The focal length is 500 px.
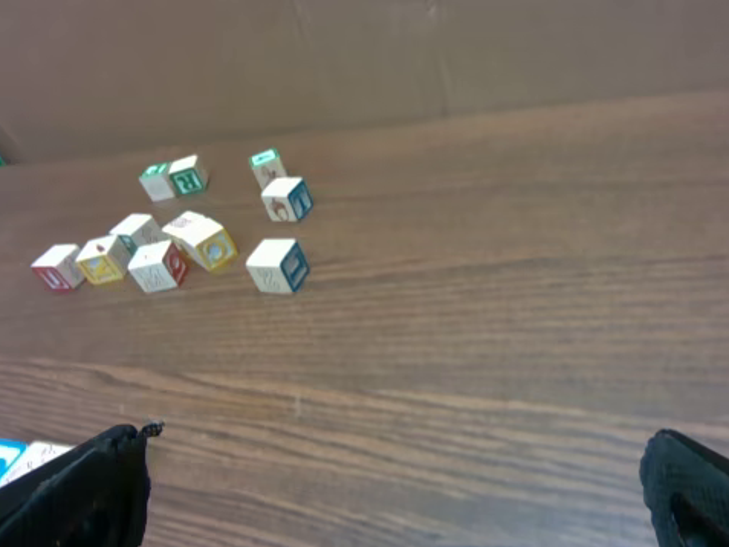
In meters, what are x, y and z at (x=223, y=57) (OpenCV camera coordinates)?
(-0.168, -0.261, 0.612)

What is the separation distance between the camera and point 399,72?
1.770 feet

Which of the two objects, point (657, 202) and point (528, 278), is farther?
point (657, 202)

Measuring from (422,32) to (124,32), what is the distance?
1.285ft

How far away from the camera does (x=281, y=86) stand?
0.608m

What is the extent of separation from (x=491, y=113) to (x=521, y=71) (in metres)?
0.056

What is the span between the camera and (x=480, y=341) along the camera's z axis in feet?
0.967

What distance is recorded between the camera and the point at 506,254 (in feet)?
1.144

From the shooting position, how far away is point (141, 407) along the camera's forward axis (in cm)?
33.4

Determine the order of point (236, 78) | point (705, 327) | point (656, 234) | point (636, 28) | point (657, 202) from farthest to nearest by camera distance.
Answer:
point (236, 78)
point (636, 28)
point (657, 202)
point (656, 234)
point (705, 327)

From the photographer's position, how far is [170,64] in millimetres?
651

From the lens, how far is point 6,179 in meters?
0.811

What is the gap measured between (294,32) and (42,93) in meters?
0.466

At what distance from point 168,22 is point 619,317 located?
60.1cm

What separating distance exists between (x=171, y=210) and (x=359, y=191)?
0.221 m

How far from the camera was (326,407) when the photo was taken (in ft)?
0.955

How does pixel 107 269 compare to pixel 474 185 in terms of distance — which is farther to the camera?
pixel 107 269

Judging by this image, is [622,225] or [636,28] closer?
[622,225]

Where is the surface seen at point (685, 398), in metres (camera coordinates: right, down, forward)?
(0.158, 0.061, 0.230)

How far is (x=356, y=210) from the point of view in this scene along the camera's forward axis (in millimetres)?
453

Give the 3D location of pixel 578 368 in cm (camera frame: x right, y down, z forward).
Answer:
(11.6, 5.2, 26.0)

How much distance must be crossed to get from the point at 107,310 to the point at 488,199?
0.334m

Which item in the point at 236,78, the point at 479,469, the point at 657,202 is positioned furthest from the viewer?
the point at 236,78
